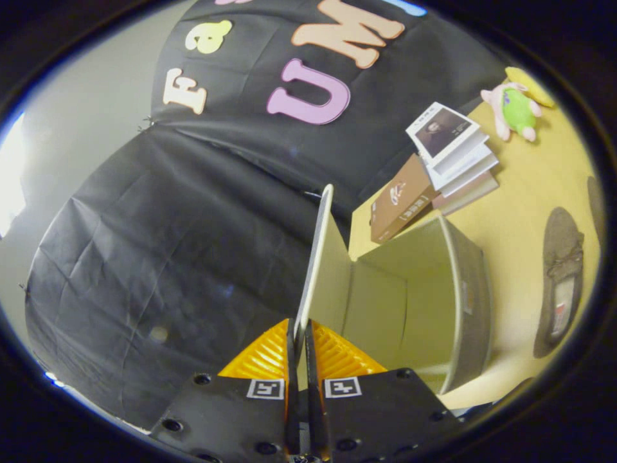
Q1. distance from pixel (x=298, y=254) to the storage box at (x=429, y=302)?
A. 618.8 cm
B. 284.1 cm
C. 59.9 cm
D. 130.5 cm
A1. C

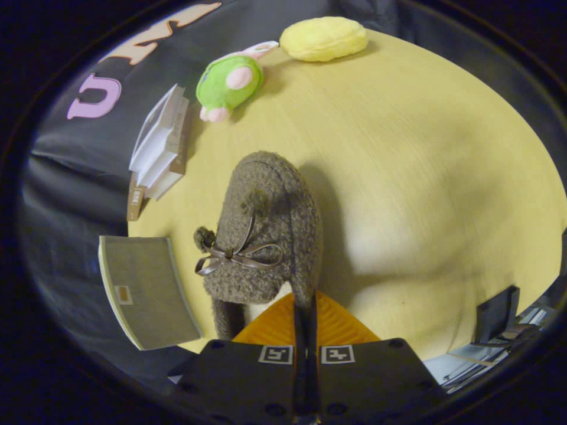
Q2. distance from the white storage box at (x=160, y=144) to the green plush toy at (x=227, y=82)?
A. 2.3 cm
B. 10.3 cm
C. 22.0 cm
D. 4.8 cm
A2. C

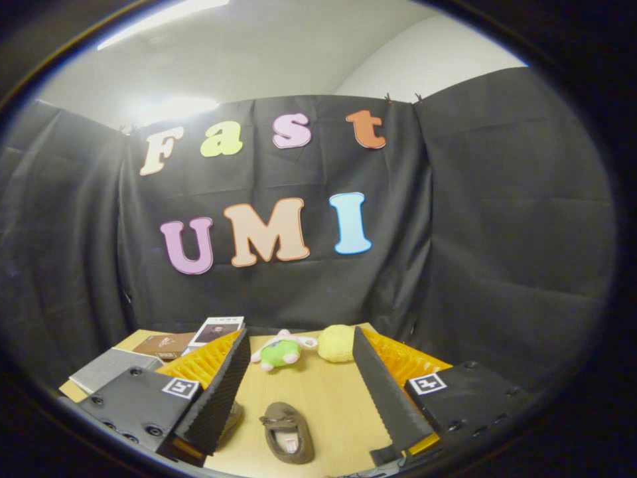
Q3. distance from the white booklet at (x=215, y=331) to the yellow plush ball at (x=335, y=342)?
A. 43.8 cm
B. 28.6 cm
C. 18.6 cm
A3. A

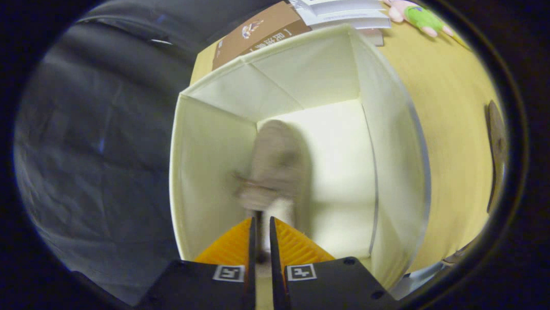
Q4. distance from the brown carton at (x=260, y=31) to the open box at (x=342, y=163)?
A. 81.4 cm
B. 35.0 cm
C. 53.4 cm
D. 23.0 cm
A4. B

